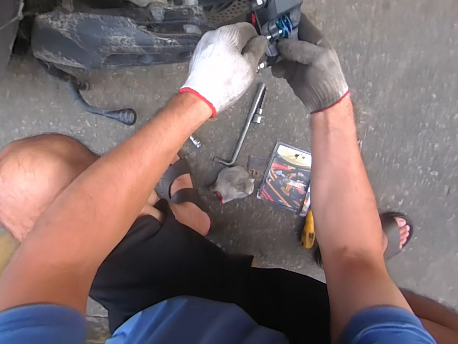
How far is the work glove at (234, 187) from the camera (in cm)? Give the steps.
Edges: (217, 196), (248, 172)
Actual size ≈ 10.9 cm
Size in the image = √((248 - 217)² + (196 - 172)²) = 39 px
Focal length ≈ 240 px
Depth = focal length × actual size / size in the image = 240 × 10.9 / 39 = 67.1 cm
